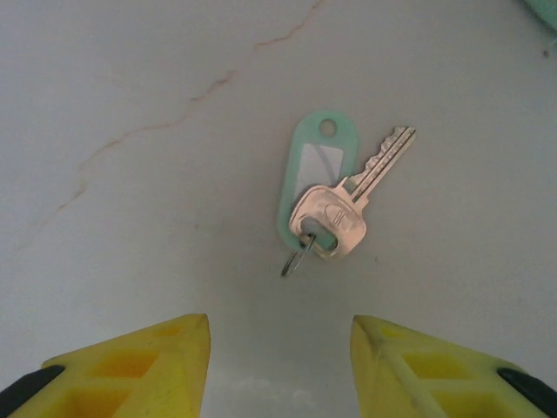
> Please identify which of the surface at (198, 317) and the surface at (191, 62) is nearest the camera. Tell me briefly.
It looks like the surface at (198, 317) is nearer.
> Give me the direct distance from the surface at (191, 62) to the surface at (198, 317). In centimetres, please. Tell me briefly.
It comes to 8.3cm.
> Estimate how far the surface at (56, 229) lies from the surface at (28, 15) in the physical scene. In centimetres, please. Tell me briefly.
Looks like 7.4cm.
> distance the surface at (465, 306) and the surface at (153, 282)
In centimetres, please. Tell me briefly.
~11.2cm
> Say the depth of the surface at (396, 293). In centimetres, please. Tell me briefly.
The depth is 12.1cm.
